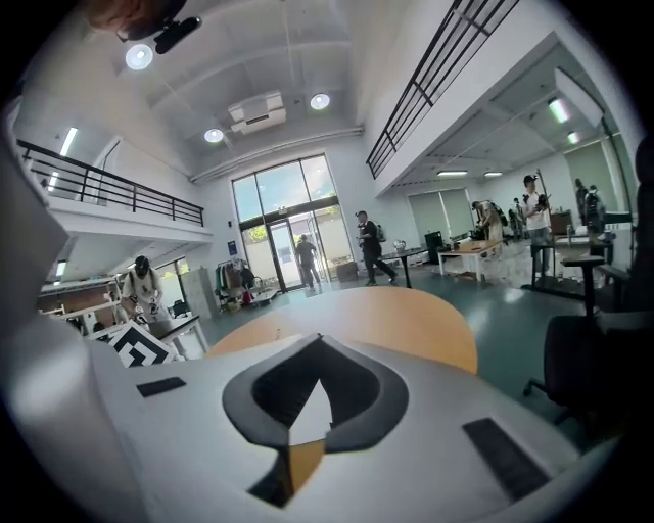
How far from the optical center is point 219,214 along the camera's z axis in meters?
4.09

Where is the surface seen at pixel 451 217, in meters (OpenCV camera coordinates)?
(4.326, -1.472, 4.251)

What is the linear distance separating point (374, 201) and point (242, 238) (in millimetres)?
4073

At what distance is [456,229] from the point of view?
168.16 inches

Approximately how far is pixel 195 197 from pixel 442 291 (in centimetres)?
657.8

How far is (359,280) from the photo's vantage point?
3765 mm

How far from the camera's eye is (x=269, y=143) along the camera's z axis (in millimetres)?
3754

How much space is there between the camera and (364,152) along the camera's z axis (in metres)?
4.08

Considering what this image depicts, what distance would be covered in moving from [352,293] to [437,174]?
394.4 cm

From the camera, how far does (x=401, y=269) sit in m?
3.88

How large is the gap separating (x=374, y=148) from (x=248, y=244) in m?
4.45

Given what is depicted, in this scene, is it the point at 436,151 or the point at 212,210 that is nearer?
the point at 436,151

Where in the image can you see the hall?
(370,244)

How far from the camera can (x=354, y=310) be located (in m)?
0.58

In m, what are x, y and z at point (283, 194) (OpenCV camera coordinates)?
(-1.196, -1.976, 4.339)

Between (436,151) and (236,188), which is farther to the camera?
(236,188)

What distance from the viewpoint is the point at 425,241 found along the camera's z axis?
4256 millimetres

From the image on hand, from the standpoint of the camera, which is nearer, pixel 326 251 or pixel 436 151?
pixel 436 151
